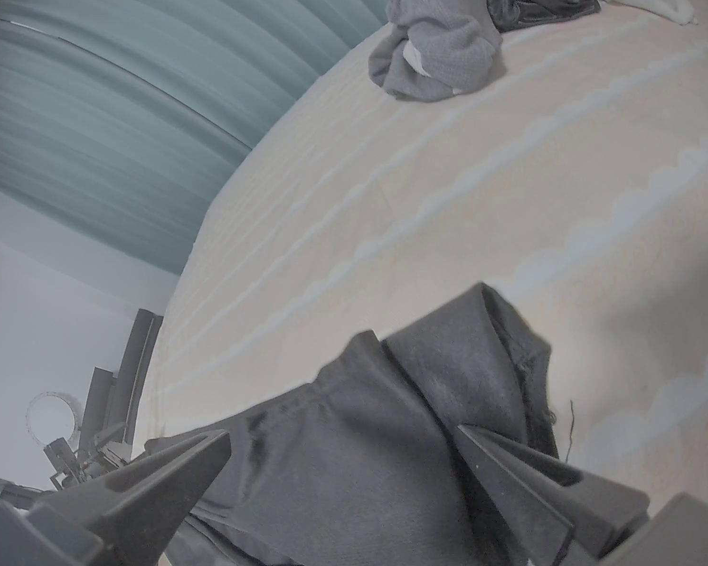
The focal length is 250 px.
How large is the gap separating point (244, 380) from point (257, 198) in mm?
398

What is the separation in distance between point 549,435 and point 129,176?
86.26 inches

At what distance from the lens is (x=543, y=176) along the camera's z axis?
0.114 metres

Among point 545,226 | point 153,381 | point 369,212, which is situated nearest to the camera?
point 545,226

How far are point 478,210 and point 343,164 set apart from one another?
18.6cm

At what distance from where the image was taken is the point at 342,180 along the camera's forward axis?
0.253 m

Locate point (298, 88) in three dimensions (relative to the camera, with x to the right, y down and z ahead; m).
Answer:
(-0.258, -0.987, 1.059)

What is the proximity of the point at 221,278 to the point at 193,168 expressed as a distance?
142.1 centimetres

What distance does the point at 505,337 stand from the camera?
0.089 meters

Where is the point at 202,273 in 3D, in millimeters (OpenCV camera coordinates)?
(-385, -31, 566)

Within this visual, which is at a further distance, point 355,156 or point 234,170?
point 234,170

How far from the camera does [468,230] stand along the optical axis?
133 millimetres

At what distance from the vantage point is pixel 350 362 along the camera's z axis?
122 mm

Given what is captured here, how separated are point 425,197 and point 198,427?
1.158 feet

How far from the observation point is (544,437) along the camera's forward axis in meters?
0.068

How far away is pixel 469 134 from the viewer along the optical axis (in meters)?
0.164

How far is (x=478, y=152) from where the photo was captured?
0.151 meters

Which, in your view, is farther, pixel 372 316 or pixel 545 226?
pixel 372 316

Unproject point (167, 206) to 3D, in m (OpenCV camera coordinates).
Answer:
(-1.395, -0.617, 1.544)

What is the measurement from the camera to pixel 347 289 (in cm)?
17.5

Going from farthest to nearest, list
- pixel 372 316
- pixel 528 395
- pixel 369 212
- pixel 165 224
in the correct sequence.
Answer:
1. pixel 165 224
2. pixel 369 212
3. pixel 372 316
4. pixel 528 395

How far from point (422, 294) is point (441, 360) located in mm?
46

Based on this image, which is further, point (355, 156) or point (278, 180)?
point (278, 180)
